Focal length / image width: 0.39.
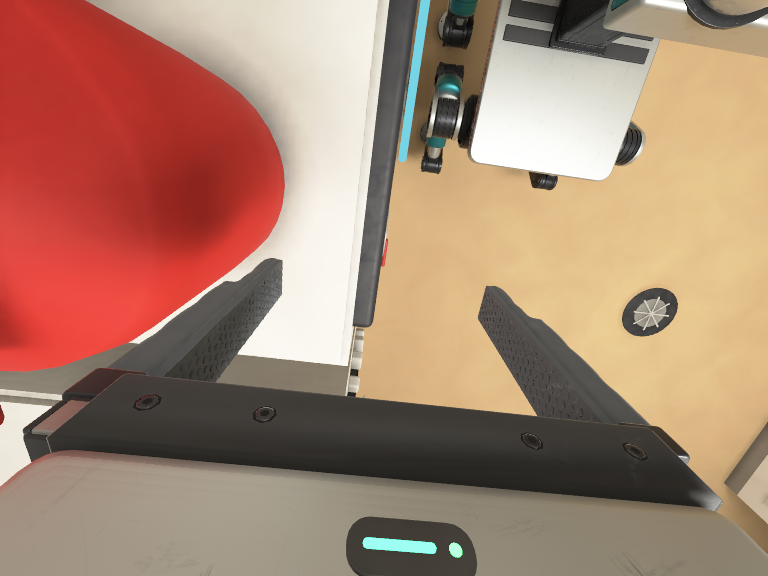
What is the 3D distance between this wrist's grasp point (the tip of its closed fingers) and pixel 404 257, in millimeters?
1257

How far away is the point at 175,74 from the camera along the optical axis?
0.700 feet

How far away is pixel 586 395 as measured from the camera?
0.110m

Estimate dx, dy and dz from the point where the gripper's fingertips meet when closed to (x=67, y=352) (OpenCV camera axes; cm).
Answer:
(-19.0, 3.8, -1.4)

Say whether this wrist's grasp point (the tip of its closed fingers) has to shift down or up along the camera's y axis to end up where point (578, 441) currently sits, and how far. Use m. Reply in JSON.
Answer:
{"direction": "down", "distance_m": 0.034}

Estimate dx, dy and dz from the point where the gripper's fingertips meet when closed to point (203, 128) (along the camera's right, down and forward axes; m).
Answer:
(-0.121, -0.109, 0.009)

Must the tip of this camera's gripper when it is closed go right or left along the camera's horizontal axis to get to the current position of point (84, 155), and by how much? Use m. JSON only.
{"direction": "left", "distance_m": 0.140}

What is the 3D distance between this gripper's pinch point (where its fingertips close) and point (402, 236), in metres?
1.235

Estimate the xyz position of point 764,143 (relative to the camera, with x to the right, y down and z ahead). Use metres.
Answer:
(1.532, -0.582, 1.300)

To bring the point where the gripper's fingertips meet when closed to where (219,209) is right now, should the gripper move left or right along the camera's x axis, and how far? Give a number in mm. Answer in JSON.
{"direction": "left", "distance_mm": 117}

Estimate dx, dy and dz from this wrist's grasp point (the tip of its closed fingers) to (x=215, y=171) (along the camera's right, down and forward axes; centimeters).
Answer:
(-11.6, -8.1, 1.4)

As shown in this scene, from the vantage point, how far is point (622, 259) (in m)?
1.470

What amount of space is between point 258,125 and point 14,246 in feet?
0.796

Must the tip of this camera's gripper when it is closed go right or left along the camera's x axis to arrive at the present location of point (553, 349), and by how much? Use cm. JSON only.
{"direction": "right", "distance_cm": 7.1}

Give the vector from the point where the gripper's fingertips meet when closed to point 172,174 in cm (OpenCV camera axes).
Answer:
(-11.8, -6.5, -2.7)

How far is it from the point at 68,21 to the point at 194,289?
157 mm

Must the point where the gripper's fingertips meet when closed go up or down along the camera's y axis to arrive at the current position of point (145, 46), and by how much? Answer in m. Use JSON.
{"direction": "up", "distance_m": 0.152}

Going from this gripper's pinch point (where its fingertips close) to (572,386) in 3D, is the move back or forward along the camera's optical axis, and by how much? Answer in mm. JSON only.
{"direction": "back", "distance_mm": 95}

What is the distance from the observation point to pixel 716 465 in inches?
76.63

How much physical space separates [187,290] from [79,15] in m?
0.154
